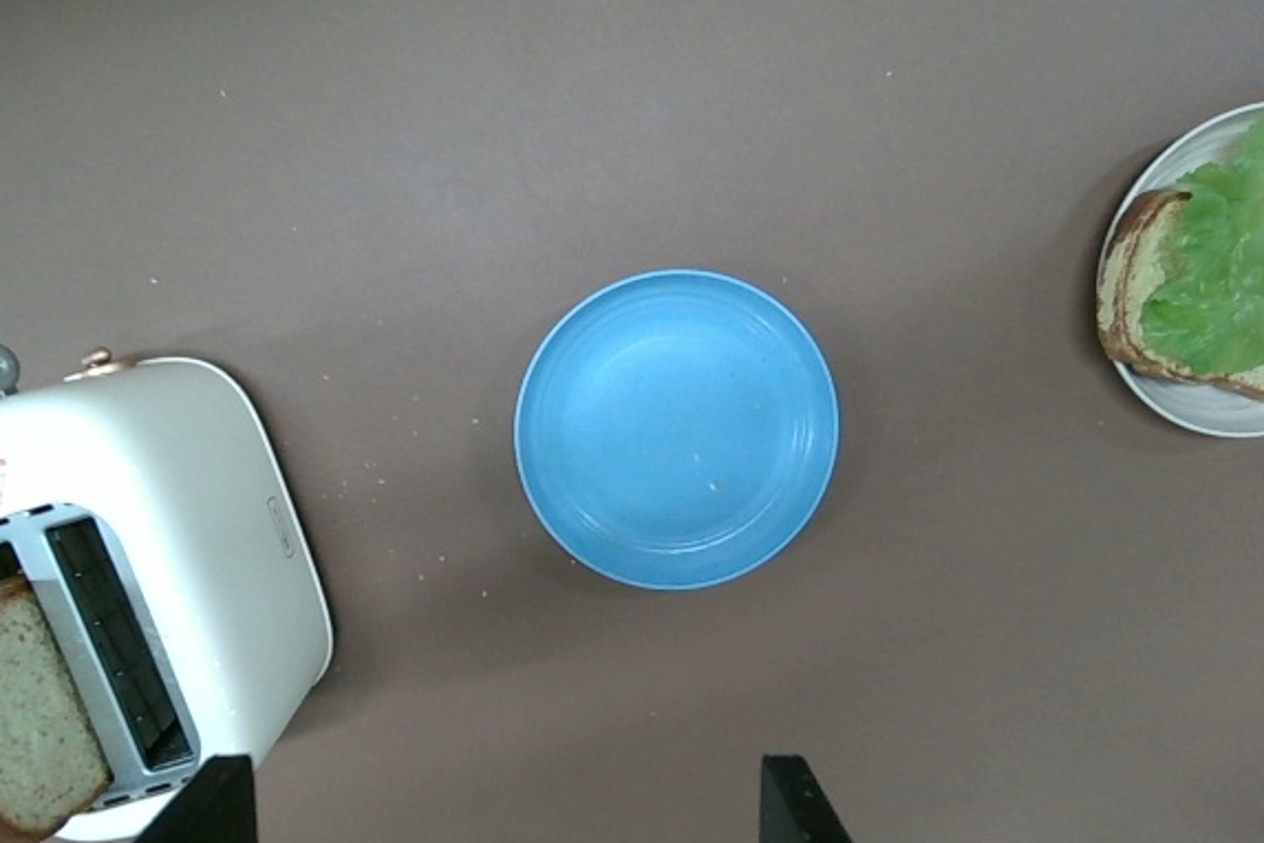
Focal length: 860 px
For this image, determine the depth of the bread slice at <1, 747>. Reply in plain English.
Estimated at 0.358m.

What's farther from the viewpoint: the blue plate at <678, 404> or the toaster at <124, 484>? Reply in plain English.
I'd go with the blue plate.

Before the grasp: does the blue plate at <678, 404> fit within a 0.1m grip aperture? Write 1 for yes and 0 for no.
0

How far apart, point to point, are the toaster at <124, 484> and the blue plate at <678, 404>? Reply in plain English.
Approximately 0.314m.

